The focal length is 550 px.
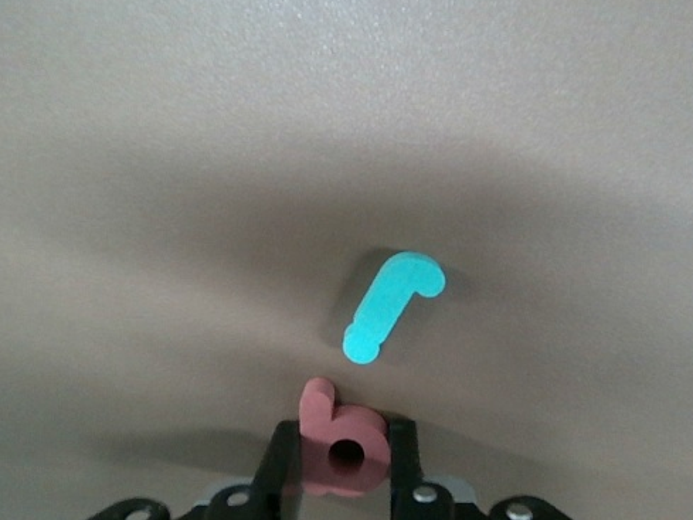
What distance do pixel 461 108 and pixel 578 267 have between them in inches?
2.06

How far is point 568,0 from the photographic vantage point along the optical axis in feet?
0.412

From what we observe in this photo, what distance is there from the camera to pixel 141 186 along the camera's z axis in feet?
0.465

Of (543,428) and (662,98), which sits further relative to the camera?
(543,428)

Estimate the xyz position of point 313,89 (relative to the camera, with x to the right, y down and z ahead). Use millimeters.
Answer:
(-8, -42, 134)

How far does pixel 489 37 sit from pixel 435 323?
0.243 feet

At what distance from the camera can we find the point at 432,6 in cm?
12.7

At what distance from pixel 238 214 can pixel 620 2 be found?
0.350 feet

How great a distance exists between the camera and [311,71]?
0.133m

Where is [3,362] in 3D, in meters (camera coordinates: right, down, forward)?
(-0.094, 0.028, 0.156)

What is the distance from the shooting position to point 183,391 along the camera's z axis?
0.156 meters

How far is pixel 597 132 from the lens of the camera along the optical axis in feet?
0.436

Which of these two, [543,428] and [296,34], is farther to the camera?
[543,428]

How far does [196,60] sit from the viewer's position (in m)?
0.133

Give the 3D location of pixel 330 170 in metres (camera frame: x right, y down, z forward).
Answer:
(-0.004, -0.023, 0.139)

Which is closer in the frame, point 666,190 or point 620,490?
point 666,190

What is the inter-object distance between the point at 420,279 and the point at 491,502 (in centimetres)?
7.6

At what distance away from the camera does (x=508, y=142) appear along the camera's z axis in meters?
0.135

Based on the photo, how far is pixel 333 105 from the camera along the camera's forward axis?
5.29 inches

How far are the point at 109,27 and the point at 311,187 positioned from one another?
0.199 feet

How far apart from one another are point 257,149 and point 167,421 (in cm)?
8.1
